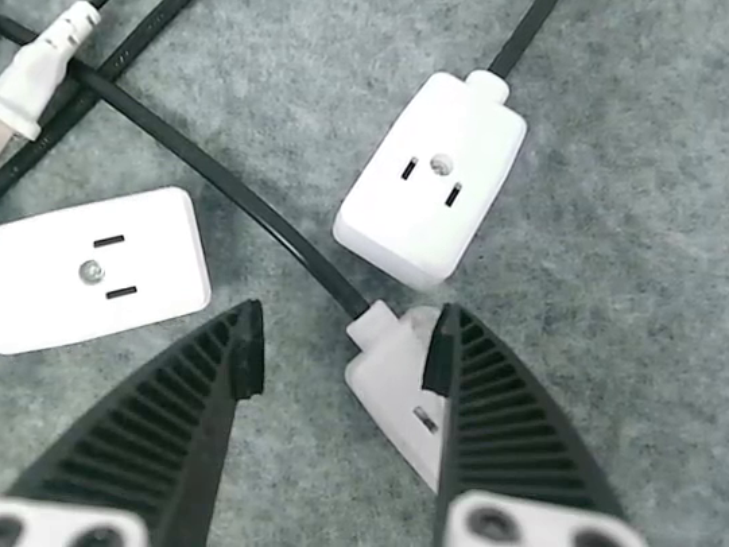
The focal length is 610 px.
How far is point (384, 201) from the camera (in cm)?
14.3
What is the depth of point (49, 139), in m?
0.165
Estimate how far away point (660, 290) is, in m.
0.164
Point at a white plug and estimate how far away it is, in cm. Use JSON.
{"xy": [414, 209], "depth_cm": 14.3}
